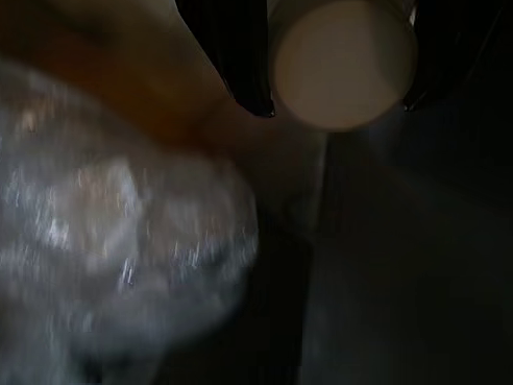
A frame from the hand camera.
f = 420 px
grip width for the white cap: 1.2 in
camera range to the white cap: 3.5 in
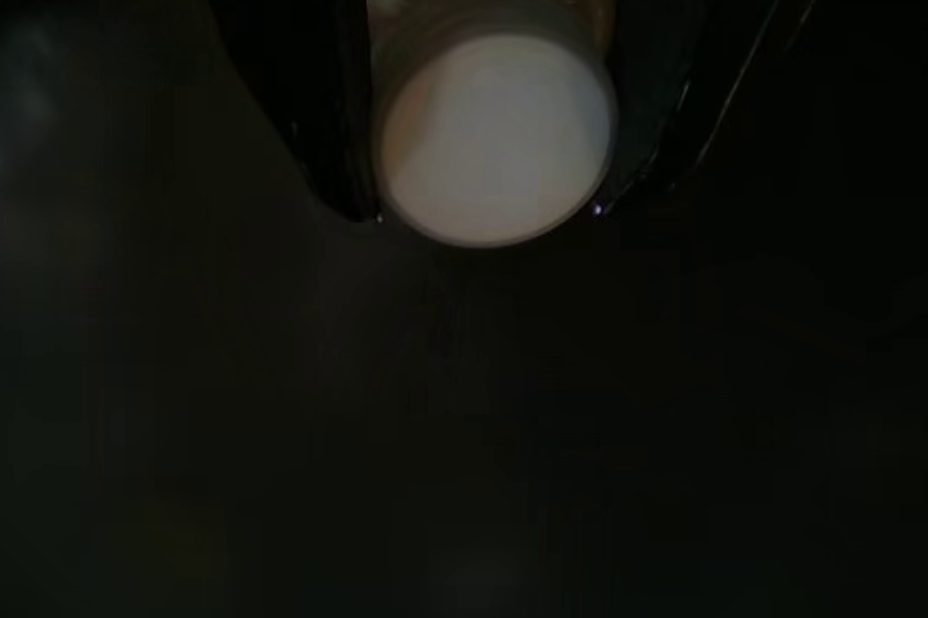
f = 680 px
camera range to the white cap: 3.3 in
